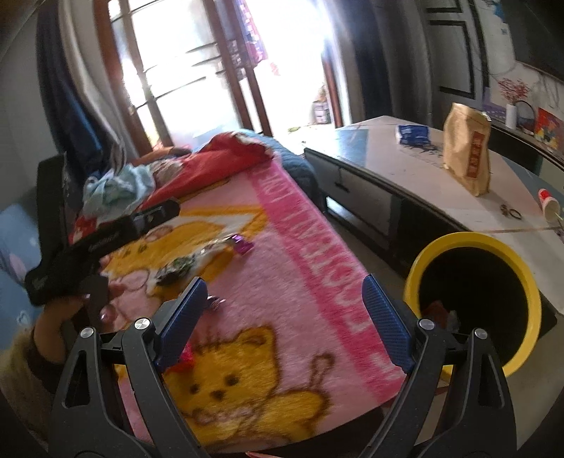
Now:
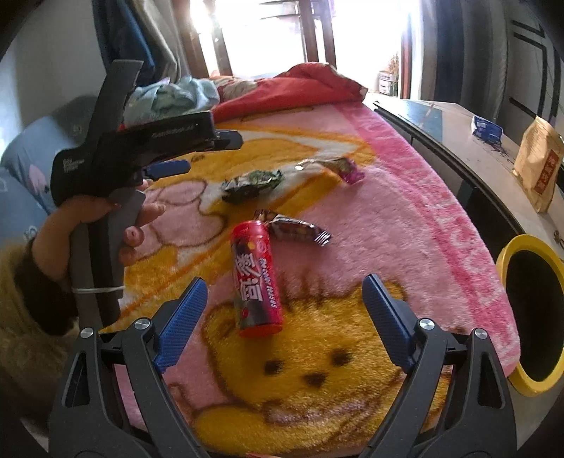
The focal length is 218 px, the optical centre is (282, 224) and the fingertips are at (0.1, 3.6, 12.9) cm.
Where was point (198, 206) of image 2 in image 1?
[145, 291]
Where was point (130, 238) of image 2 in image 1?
[104, 321]
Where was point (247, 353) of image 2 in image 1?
[180, 381]
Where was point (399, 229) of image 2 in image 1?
[276, 285]
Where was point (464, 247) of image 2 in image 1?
[337, 285]
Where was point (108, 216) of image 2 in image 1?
[86, 309]
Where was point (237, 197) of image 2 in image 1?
[166, 281]
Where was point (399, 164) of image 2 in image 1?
[287, 223]
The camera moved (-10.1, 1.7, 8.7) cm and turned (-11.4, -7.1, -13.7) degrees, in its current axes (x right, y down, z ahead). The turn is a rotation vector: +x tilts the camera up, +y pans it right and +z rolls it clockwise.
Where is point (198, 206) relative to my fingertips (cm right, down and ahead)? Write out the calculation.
Match in image 1: (145, 291)
Lens distortion: too large to triangulate
Depth ≈ 25.5 cm
Right of the camera ≈ -10.4 cm
Down from the camera ≈ -2.2 cm
From the fingertips = (right, down, depth) - fingertips = (-10.4, -2.2, 25.5) - (0.1, 3.6, 12.9) = (-10.5, -5.8, 12.6) cm
Between the fingers? no
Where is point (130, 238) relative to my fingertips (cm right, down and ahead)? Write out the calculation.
Match in image 1: (104, 321)
Lens distortion: too large to triangulate
Depth ≈ 13.9 cm
Right of the camera ≈ -11.8 cm
Down from the camera ≈ 1.1 cm
From the fingertips = (right, down, depth) - fingertips = (-11.8, 1.1, 13.9) - (0.1, 3.6, 12.9) = (-11.9, -2.5, 1.0) cm
Between the fingers? no
